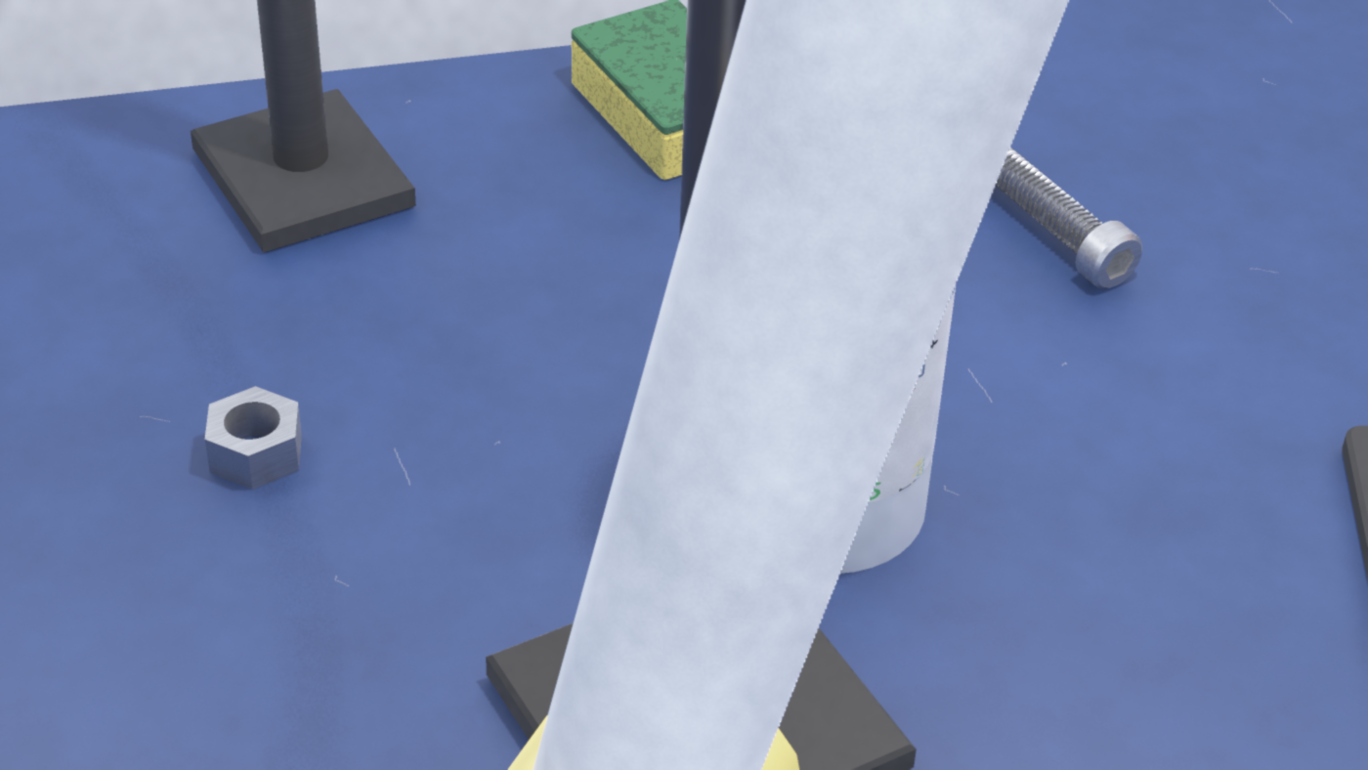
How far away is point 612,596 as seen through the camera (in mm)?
595

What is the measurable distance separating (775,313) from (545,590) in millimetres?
514

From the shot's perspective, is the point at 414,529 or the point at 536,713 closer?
the point at 536,713

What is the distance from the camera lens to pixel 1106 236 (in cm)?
114.2

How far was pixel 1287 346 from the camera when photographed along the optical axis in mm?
1132

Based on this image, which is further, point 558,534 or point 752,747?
point 558,534

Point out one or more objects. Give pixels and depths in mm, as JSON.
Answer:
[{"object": "nut", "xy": [256, 453], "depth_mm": 1030}]

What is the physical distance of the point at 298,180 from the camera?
1182 millimetres

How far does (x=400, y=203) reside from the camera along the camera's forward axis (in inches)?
46.64

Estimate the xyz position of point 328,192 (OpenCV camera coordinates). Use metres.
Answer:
(-0.173, -0.094, 1.175)

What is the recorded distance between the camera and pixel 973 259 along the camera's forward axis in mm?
1175

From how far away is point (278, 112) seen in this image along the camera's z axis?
116.5 cm

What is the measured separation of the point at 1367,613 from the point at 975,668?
17.1 cm

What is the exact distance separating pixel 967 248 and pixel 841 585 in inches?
20.21

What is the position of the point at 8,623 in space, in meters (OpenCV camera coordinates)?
(-0.274, 0.097, 0.980)

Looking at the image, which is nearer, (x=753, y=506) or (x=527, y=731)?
(x=753, y=506)

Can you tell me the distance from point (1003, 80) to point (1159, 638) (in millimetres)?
571

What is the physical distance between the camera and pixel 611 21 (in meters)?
1.259
